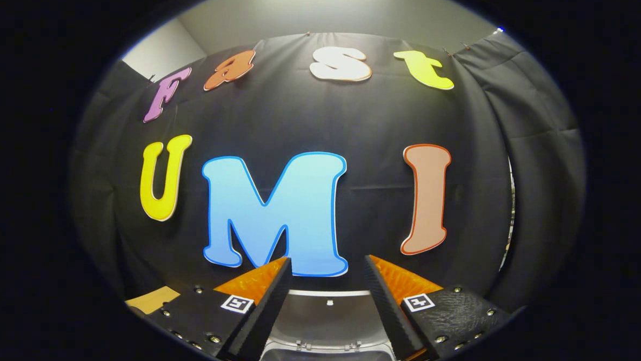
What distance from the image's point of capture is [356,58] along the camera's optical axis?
42.5 cm

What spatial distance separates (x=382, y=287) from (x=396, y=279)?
0.050 feet

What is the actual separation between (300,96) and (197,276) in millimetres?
647

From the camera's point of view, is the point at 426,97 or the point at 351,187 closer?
the point at 351,187

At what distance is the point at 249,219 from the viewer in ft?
1.088

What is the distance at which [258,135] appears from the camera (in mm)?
372

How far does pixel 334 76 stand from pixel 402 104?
0.683ft

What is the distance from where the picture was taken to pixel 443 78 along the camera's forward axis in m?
0.390

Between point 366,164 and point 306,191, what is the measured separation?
13.9 centimetres

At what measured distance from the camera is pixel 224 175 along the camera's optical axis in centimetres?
35.0

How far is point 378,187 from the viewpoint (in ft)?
1.116

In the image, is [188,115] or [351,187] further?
[188,115]

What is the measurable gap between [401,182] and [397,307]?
319mm

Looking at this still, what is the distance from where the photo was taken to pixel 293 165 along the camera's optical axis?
13.58 inches

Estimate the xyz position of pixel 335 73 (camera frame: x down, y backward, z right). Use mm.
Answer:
(-347, -406, 39)

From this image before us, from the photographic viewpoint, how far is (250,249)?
0.324 m

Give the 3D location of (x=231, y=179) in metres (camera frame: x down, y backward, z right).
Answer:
(-0.004, -0.348, -0.198)

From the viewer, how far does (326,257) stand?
31.4 centimetres

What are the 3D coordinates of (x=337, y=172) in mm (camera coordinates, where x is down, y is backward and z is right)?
(-18, -341, 34)

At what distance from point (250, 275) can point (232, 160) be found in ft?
1.065
